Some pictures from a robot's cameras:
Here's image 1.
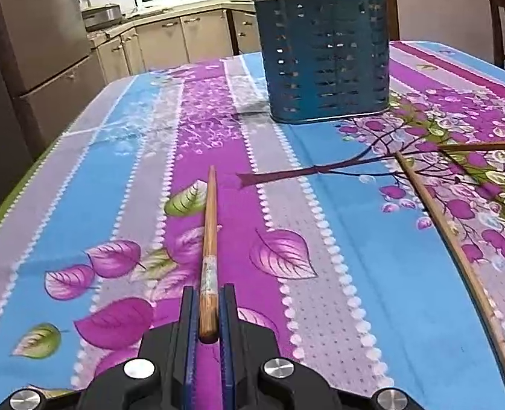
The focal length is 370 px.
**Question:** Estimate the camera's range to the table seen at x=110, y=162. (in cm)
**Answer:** I'd estimate 38.9 centimetres.

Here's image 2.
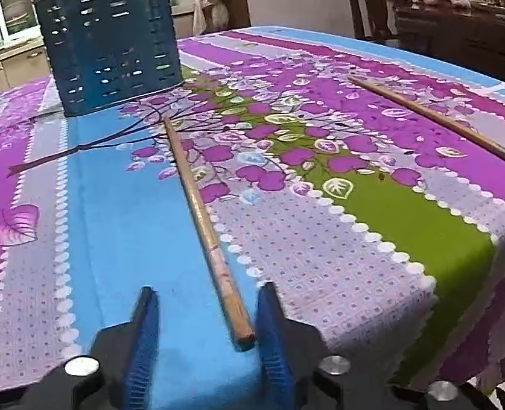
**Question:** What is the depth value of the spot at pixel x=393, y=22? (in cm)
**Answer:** About 189.3 centimetres from the camera.

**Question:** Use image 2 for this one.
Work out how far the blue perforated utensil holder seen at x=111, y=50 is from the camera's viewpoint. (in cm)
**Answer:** Approximately 35.3 centimetres.

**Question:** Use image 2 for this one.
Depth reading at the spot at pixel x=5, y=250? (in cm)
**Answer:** It's about 17.6 centimetres away.

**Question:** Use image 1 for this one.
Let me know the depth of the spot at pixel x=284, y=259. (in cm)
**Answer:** Maybe 23.4 centimetres.

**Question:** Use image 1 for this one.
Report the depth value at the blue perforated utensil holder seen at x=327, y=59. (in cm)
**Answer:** Looks like 37.2 centimetres.

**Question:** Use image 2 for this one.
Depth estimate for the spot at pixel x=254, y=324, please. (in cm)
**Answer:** It's about 12.3 centimetres away.

